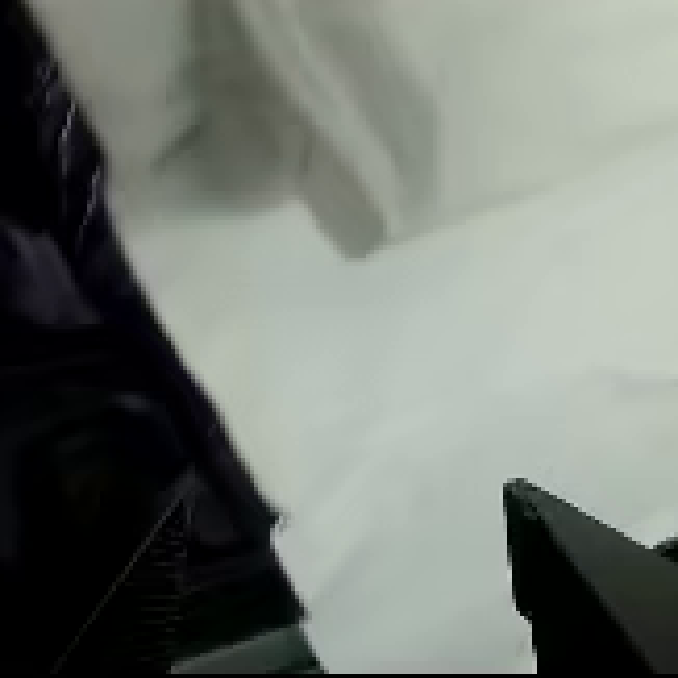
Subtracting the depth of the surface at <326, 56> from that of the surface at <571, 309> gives 4.2 in.
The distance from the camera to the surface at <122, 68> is 8.9 in.
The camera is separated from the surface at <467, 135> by 11.3 in.
